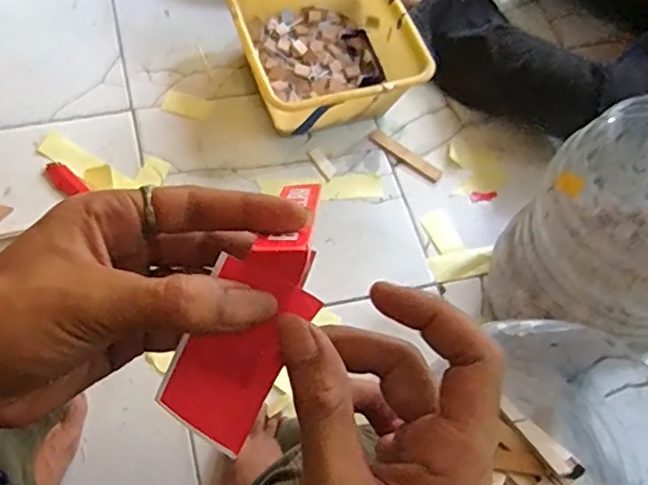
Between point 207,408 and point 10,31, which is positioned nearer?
point 207,408

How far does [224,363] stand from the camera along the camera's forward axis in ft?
0.785

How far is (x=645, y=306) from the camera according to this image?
661 millimetres

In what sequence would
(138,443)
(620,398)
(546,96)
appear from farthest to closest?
1. (546,96)
2. (138,443)
3. (620,398)

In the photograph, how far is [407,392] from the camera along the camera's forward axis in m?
0.243

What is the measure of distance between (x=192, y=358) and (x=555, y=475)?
593 mm

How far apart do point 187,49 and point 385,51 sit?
33.4cm

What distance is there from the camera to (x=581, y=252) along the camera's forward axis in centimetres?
67.1

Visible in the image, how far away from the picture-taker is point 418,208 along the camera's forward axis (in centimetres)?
97.4

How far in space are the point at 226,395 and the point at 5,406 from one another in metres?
0.086

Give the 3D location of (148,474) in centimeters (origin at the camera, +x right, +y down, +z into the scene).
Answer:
(-22.2, 29.1, 72.6)

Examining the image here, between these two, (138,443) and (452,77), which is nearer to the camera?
(138,443)

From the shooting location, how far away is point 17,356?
197mm

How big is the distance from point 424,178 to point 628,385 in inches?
18.28

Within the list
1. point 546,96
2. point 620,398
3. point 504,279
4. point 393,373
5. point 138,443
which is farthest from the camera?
point 546,96

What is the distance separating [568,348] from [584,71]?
49.3 cm

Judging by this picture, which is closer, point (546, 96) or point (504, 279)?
point (504, 279)

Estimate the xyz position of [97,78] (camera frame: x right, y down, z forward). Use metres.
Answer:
(-0.380, -0.273, 0.980)

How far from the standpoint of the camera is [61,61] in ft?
3.234

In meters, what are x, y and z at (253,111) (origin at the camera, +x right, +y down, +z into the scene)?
(-0.122, -0.218, 1.009)

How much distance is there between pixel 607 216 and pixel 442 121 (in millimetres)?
456

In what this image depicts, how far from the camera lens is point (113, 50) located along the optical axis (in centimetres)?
100.5

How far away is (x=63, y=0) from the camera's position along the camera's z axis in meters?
1.046
